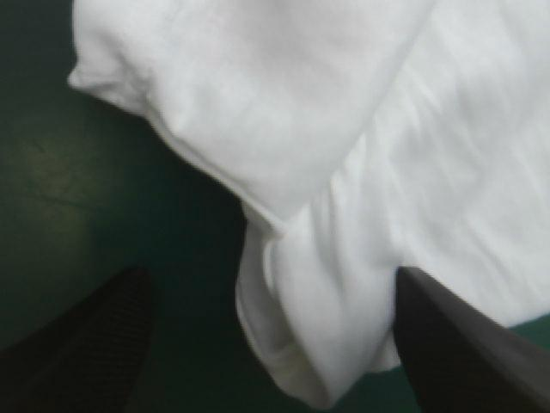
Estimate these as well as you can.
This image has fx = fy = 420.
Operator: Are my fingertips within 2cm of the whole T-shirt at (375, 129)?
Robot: nope
